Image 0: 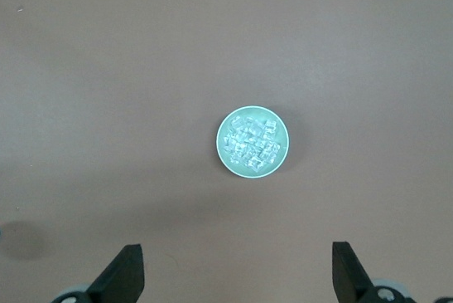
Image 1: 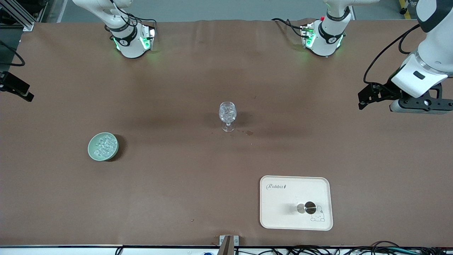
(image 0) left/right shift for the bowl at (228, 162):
left by 44mm
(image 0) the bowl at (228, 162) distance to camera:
608mm
